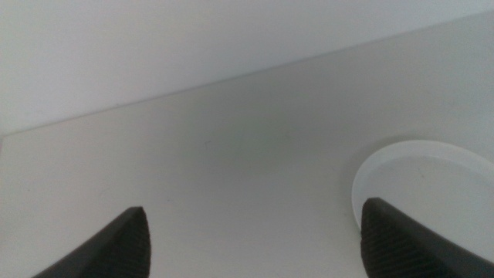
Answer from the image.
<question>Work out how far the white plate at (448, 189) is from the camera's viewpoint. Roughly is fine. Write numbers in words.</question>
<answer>four hundred thirty-three millimetres</answer>
